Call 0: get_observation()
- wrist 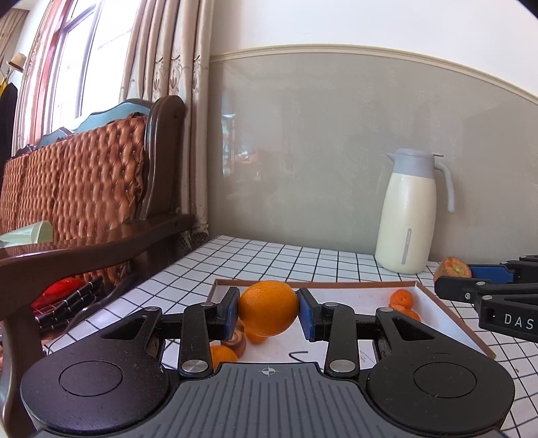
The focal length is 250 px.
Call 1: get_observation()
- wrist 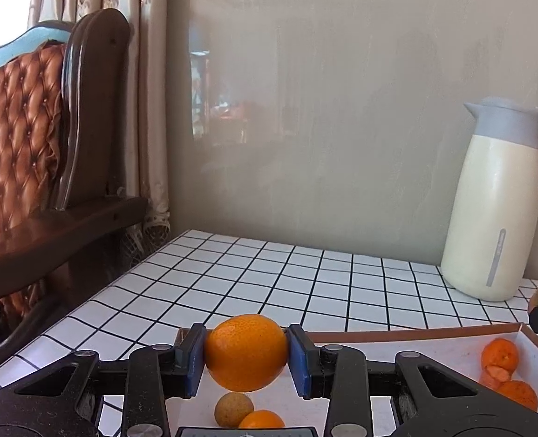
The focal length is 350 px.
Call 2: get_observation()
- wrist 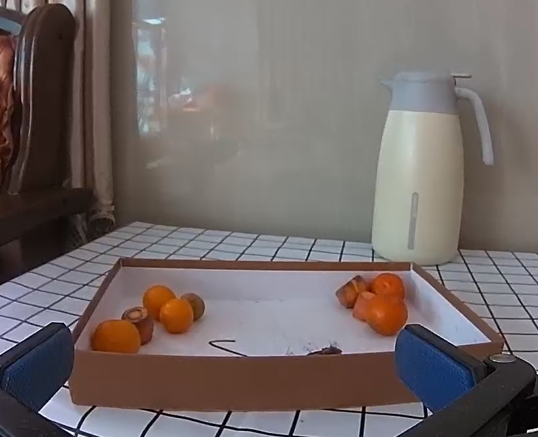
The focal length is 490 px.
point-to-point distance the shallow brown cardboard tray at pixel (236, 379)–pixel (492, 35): 0.69 metres
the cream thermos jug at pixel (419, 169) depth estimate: 0.65 metres
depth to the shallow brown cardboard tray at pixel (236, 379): 0.32 metres
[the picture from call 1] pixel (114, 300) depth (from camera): 0.36 metres
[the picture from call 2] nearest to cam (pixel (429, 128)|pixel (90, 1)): Pixel (429, 128)
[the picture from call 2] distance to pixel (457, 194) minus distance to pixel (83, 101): -0.17 metres
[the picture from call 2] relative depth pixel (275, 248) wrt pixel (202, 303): 0.27 metres
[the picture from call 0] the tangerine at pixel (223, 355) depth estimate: 0.22 metres
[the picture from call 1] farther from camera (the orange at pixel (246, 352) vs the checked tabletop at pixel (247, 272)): The checked tabletop
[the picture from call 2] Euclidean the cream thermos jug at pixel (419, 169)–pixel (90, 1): 0.64 metres
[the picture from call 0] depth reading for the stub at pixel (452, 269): 0.17 metres
